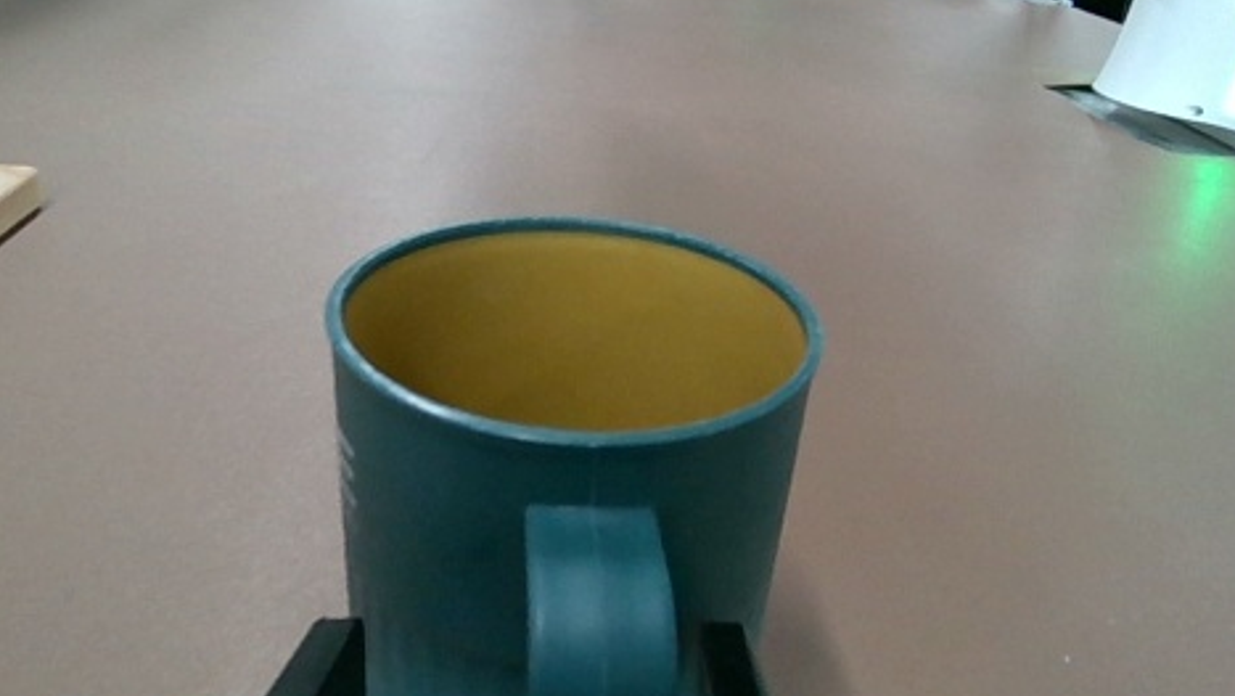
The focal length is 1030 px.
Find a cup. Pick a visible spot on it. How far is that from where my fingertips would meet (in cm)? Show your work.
Where the fingertips would meet: at (531, 668), depth ≈ 16.4 cm
Cup: at (572, 395), depth ≈ 20.8 cm
Ahead = object depth - fingertip depth = 20.8 - 16.4 = 4.4 cm
Right of the fingertips ≈ 0.6 cm
Down from the fingertips ≈ -3.9 cm
Straight-line distance = sqrt(ahead^2 + right^2 + down^2) = sqrt(4.4^2 + 0.6^2 + (-3.9)^2) = 5.9 cm
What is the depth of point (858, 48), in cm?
94.9
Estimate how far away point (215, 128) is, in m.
0.566
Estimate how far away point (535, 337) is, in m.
0.204
